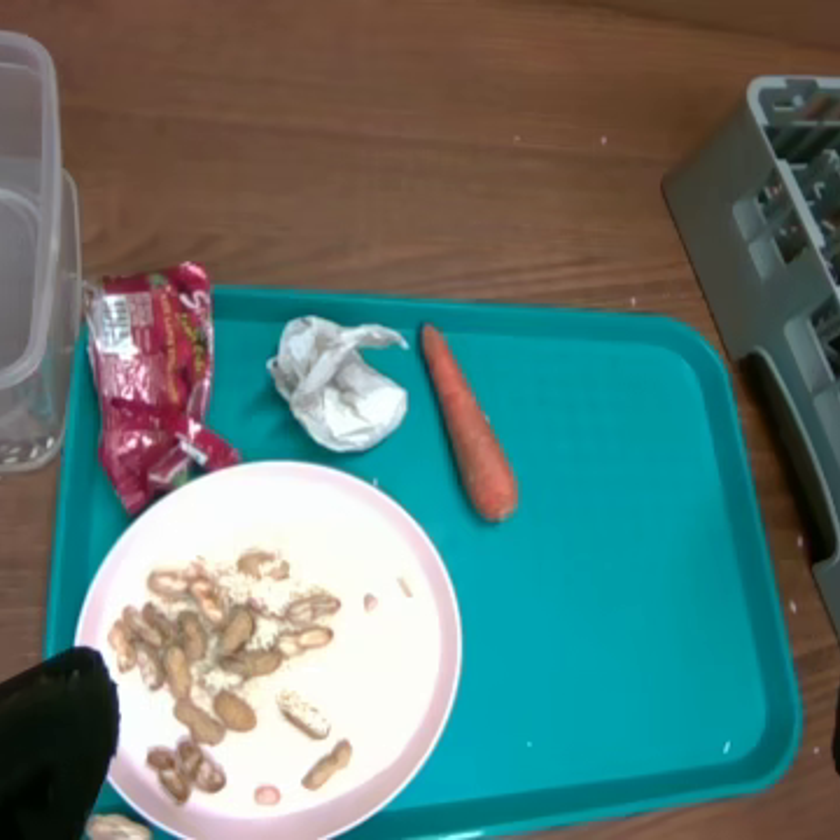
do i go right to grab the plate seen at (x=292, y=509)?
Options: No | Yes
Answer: No
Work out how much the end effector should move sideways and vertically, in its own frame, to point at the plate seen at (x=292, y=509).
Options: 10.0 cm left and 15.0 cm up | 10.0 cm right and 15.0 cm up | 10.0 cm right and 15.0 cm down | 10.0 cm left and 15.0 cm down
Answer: 10.0 cm left and 15.0 cm down
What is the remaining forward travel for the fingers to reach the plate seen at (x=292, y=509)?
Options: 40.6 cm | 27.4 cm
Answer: 27.4 cm
